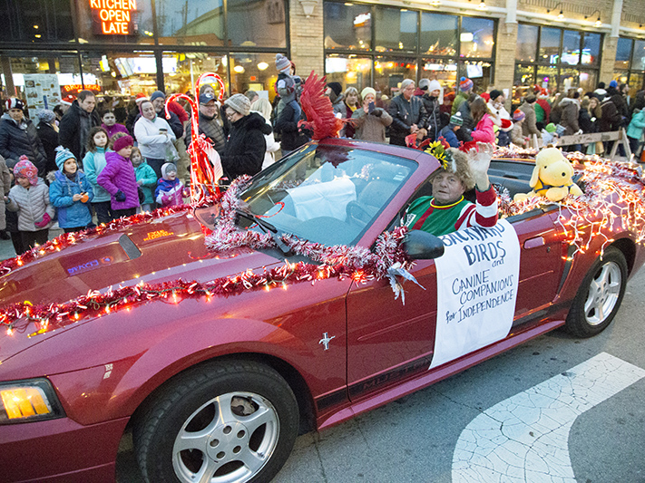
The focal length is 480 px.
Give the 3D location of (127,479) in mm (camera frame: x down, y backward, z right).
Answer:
(1205, -2440, -984)

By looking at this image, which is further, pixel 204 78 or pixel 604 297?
pixel 204 78

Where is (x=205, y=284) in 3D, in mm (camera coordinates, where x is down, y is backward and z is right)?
(200, -2253, -547)

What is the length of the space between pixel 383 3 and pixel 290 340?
1318cm

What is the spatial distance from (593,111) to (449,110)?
15.2ft

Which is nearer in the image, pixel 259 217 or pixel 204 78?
pixel 259 217

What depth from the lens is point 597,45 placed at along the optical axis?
19.3 m

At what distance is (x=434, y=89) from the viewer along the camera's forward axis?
29.1 ft

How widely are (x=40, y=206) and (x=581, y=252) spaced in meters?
5.22

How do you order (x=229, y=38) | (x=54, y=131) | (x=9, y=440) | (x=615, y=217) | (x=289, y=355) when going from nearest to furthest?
(x=9, y=440), (x=289, y=355), (x=615, y=217), (x=54, y=131), (x=229, y=38)

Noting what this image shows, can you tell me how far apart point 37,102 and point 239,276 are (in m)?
9.75

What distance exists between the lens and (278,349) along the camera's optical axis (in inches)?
86.9

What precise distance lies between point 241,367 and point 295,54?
11.1 metres

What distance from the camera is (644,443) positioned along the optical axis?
2666mm

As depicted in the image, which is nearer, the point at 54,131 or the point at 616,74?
the point at 54,131

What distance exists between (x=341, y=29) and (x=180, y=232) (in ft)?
37.1

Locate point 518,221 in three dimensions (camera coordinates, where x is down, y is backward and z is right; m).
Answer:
(-0.13, -3.14, 1.30)

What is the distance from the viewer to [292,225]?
9.33ft

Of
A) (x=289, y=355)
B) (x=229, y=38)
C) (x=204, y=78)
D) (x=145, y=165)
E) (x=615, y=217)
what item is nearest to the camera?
(x=289, y=355)

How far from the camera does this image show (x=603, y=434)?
2740mm

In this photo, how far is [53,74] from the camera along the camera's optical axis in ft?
32.5

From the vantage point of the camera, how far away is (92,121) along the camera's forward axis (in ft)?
24.6

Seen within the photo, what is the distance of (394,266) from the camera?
243 cm
